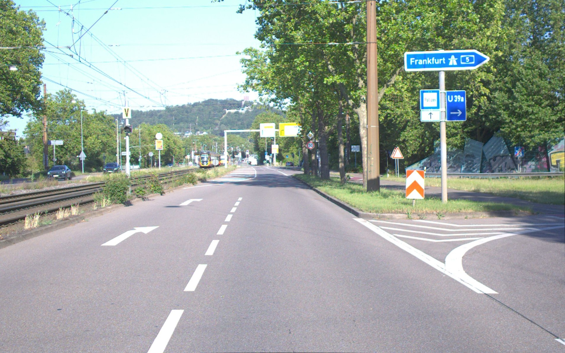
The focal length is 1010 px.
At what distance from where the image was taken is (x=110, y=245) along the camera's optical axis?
59.0 ft

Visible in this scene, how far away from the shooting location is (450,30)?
1855 inches

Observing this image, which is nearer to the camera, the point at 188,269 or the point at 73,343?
the point at 73,343

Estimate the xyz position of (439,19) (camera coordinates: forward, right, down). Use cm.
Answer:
(4139, 653, -624)

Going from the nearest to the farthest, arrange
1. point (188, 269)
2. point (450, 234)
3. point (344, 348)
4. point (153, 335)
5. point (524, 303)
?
point (344, 348) < point (153, 335) < point (524, 303) < point (188, 269) < point (450, 234)

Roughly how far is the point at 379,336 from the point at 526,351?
133 cm

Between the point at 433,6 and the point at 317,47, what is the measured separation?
8279 millimetres

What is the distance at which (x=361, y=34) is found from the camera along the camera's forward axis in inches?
1780

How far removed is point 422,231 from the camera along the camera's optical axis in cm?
2236

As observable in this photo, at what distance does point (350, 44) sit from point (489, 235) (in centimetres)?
2806

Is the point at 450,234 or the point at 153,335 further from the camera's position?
the point at 450,234

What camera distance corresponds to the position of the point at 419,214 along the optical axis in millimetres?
25970

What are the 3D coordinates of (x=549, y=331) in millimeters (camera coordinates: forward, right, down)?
(9396, 2505, 1469)

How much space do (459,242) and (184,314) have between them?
10617 millimetres

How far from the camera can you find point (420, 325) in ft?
31.6

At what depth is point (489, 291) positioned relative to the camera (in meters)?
12.2

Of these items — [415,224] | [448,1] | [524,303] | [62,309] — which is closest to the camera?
[62,309]

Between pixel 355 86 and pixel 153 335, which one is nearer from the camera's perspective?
pixel 153 335

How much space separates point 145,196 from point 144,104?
3311mm

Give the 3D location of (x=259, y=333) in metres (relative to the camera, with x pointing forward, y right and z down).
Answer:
(9.04, -0.19, 1.43)

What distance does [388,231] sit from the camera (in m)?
22.3

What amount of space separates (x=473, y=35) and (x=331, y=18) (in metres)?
7.47

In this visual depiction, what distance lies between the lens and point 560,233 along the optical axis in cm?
2263
